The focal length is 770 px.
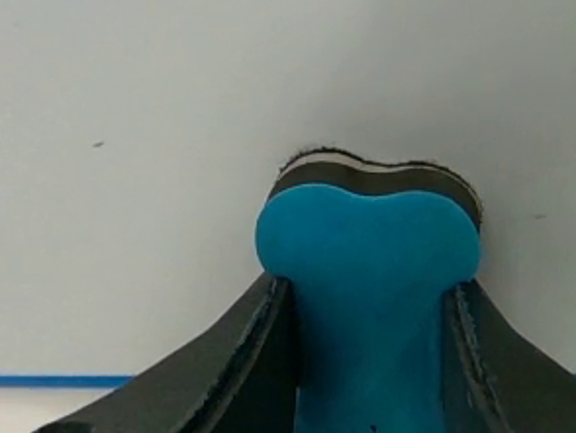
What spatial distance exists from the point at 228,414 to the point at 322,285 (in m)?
0.052

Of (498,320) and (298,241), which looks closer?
(498,320)

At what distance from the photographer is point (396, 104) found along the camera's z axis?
140 mm

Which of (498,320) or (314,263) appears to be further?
(314,263)

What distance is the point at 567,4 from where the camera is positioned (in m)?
0.119

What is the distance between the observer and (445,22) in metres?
0.127

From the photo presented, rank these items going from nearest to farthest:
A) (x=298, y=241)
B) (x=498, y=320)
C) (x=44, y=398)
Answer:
(x=498, y=320)
(x=298, y=241)
(x=44, y=398)

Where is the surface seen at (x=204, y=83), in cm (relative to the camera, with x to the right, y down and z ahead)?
(-1.5, -2.5, 15.0)

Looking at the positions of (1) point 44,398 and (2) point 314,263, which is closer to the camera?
(2) point 314,263

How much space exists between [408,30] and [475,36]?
0.038 ft

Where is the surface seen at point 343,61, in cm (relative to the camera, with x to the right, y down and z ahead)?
(1.0, -2.8, 13.7)

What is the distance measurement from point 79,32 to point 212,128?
0.030 meters

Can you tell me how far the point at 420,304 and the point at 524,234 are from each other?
32mm

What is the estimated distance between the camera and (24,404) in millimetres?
298

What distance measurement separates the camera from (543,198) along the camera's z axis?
14.2 cm

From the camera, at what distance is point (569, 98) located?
5.07 inches

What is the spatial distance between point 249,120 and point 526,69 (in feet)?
0.177

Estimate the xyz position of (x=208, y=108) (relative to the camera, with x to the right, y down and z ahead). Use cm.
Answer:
(-1.5, -2.1, 15.3)

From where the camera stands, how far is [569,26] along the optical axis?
121mm

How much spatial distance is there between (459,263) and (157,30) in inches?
2.73

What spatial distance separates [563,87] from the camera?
0.128m

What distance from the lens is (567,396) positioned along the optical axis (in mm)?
84

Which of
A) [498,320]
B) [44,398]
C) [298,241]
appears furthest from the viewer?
[44,398]
